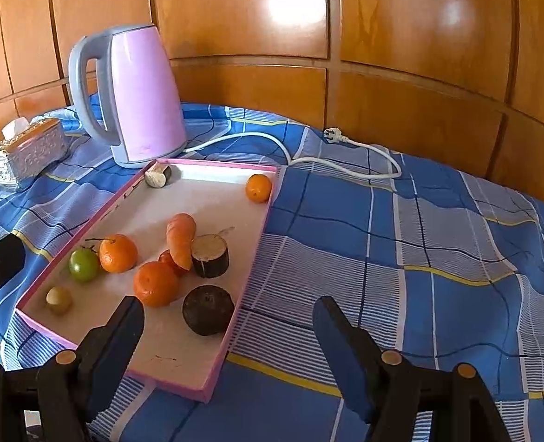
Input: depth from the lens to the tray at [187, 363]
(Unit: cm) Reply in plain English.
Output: Seen from the camera, the tray at [187, 363] lies at a depth of 18.7 centimetres.
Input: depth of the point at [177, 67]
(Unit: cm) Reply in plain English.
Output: Seen from the camera, the point at [177, 67] lies at a depth of 54.7 centimetres.
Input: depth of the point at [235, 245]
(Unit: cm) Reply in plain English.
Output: Seen from the camera, the point at [235, 245] lies at a depth of 29.6 centimetres.
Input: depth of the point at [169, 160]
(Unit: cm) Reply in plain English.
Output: Seen from the camera, the point at [169, 160] lies at a depth of 39.4 centimetres.
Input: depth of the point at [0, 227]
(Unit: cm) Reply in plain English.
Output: Seen from the camera, the point at [0, 227] lies at a depth of 30.4 centimetres.
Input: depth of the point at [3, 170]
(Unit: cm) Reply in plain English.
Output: Seen from the camera, the point at [3, 170] lies at a depth of 36.3 centimetres.
